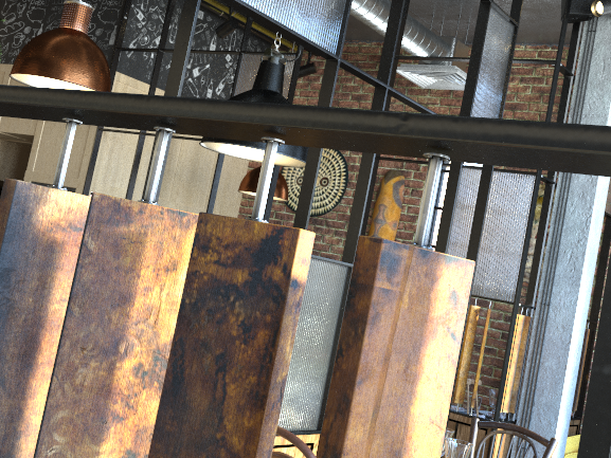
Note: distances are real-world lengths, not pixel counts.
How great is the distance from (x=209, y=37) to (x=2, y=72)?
1647 mm

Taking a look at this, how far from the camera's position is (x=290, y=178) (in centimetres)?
770

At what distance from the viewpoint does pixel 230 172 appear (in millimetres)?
7839

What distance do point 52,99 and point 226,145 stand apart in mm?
4080

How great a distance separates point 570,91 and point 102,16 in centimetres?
349

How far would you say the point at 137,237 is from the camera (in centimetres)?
48

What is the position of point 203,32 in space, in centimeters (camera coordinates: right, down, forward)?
(-81, -157, 734)

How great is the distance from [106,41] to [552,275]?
3.62 meters

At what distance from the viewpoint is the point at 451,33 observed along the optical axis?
6.87 metres

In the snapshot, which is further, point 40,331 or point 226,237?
point 40,331

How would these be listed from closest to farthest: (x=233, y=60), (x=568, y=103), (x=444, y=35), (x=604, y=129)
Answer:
(x=604, y=129)
(x=568, y=103)
(x=444, y=35)
(x=233, y=60)

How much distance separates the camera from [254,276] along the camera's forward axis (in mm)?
439

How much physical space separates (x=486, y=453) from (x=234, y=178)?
387cm

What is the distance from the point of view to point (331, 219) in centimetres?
748

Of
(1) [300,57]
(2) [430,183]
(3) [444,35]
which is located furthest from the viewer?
(3) [444,35]

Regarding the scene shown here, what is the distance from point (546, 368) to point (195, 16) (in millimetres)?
3075

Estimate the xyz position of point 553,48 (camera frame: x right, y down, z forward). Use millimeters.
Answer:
(1774, -1300, 6667)

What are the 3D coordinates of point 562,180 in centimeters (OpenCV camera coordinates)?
(135, -26, 492)

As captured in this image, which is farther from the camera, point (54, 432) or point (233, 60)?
point (233, 60)

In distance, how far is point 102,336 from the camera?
479mm

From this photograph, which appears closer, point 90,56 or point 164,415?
point 164,415

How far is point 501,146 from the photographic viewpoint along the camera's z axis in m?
0.36

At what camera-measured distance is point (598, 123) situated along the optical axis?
4866 mm
